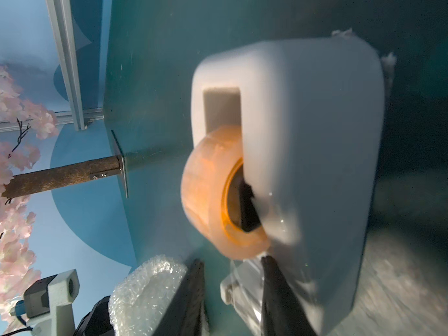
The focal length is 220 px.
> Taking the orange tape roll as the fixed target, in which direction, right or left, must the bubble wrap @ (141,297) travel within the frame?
Right
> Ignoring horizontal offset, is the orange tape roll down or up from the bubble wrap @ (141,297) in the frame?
Up
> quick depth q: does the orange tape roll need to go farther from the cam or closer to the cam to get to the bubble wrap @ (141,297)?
Farther
